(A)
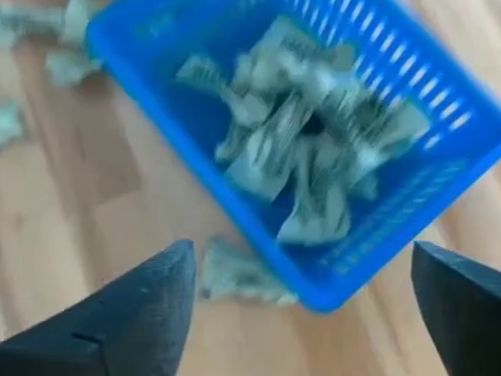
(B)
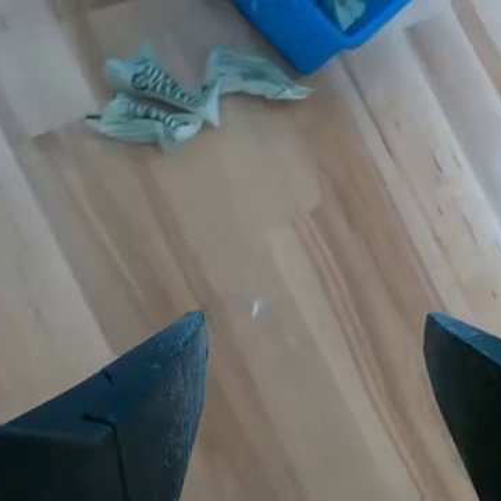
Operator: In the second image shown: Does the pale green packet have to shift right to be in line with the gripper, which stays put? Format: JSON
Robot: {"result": true}
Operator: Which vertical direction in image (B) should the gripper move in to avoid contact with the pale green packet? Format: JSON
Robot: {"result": "down"}
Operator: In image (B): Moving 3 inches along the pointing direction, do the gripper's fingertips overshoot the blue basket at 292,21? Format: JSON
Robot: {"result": false}
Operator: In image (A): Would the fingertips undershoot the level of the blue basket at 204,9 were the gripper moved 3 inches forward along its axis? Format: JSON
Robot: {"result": true}
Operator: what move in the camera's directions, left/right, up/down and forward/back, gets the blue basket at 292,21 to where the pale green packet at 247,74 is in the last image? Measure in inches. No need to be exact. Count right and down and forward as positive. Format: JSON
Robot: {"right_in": -1, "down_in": 1, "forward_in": 0}
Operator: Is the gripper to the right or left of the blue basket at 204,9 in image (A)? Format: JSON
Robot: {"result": "right"}
